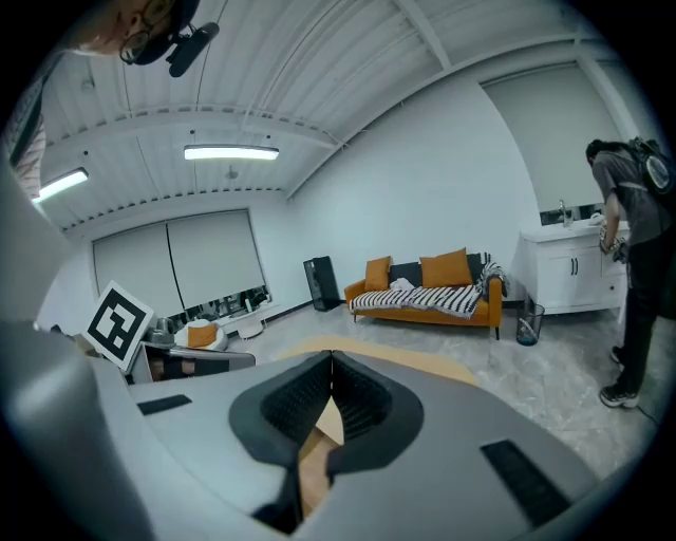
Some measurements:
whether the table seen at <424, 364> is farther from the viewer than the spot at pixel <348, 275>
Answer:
No
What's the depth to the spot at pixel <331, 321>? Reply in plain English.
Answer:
I'd say 2.45 m.
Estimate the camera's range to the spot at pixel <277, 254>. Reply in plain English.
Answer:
The depth is 3.38 m.
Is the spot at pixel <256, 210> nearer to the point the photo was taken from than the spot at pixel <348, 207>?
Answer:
No
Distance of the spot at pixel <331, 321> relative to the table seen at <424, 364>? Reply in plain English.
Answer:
approx 1.99 m
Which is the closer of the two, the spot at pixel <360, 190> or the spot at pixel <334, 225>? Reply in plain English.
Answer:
It looks like the spot at pixel <360, 190> is nearer.
